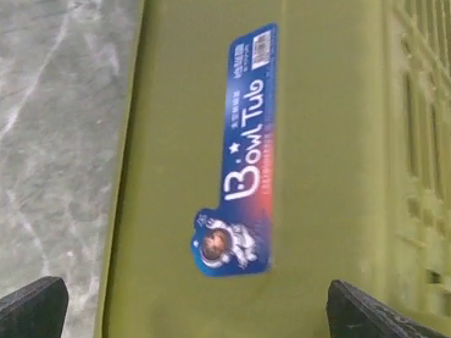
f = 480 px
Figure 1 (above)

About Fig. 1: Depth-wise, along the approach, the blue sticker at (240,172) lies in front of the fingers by 0.071 m.
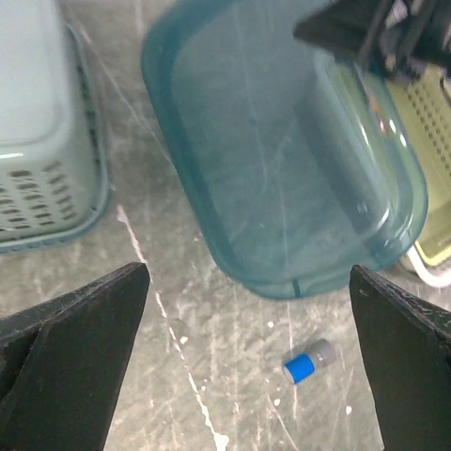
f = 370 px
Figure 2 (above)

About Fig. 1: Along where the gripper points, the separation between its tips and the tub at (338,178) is 0.049 m.
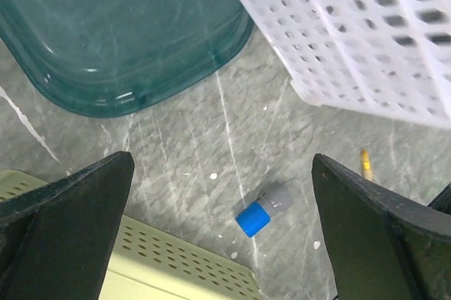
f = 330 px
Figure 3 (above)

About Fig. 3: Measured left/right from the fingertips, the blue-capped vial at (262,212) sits 0.028 m right.
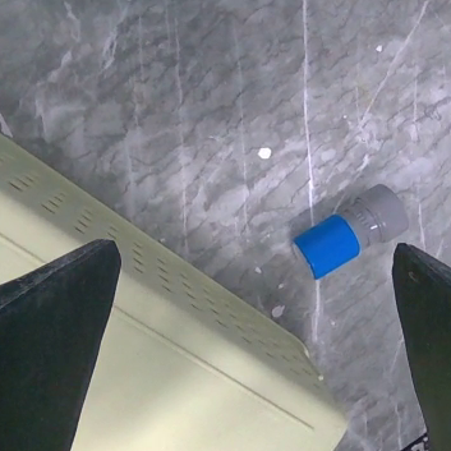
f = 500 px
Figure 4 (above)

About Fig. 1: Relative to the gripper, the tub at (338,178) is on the right.
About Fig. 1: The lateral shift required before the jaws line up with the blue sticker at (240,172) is 0.009 m right.
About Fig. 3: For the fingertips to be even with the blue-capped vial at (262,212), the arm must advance 0.071 m.
